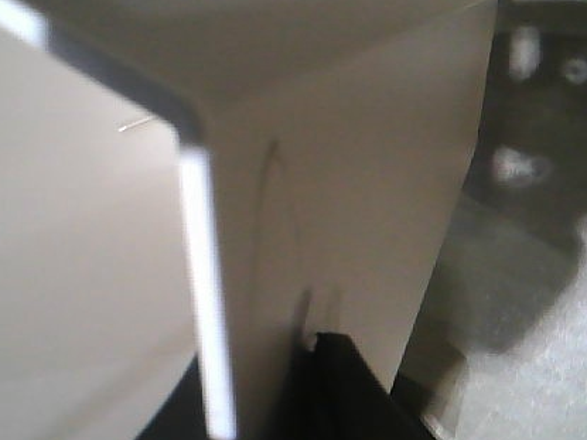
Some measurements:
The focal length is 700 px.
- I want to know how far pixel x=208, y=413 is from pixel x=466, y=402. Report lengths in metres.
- That's roughly 0.655 metres.
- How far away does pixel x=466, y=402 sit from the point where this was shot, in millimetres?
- 699 millimetres.
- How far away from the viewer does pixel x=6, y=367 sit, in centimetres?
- 30.2 centimetres.
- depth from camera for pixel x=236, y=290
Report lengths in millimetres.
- Depth: 87 millimetres.
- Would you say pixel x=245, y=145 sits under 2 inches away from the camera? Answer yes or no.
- no
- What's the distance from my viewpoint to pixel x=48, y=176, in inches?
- Somewhere near 14.8 inches.
